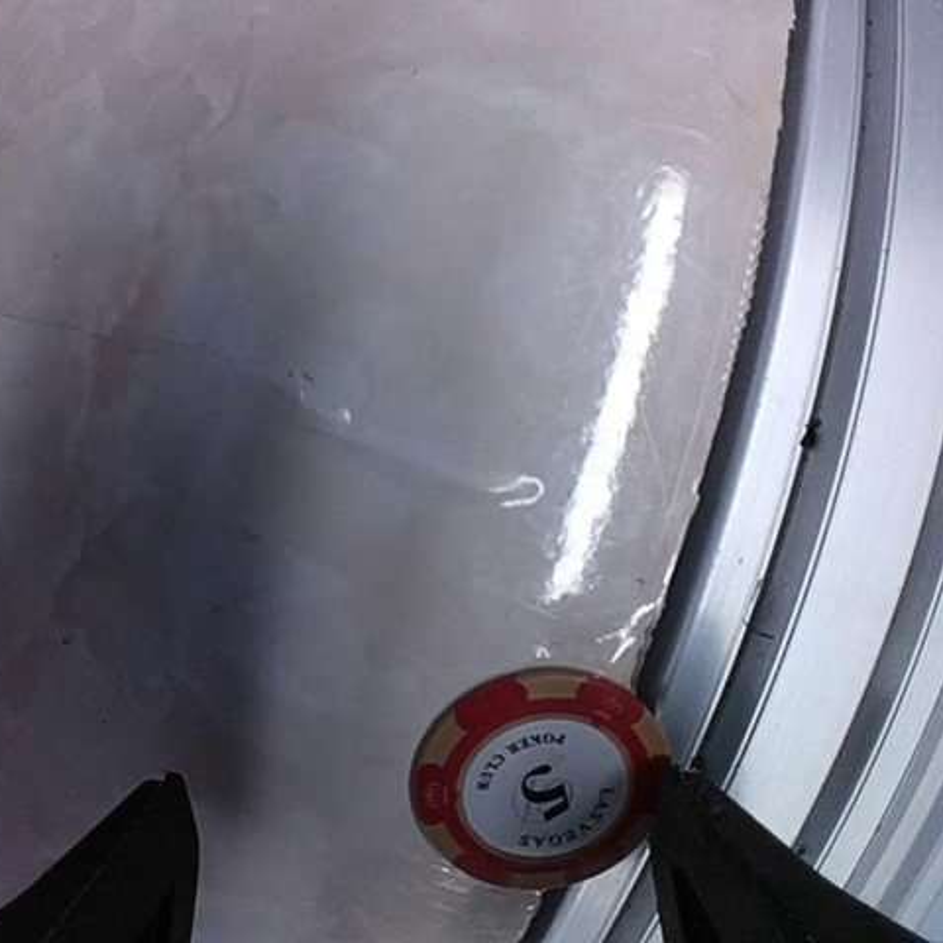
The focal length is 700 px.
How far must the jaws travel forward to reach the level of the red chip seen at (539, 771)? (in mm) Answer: 6 millimetres.
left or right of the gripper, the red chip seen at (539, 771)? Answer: Right.
